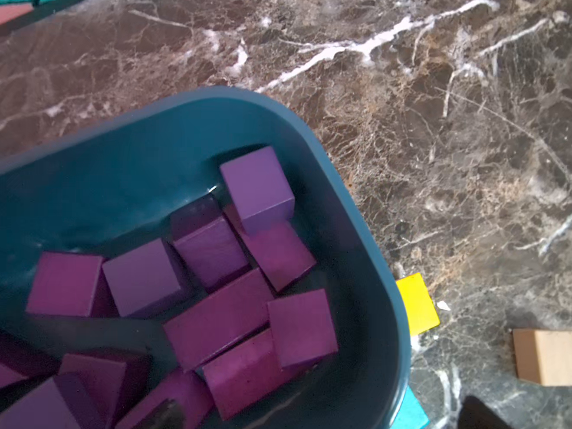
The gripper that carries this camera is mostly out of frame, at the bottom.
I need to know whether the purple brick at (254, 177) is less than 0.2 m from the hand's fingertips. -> yes
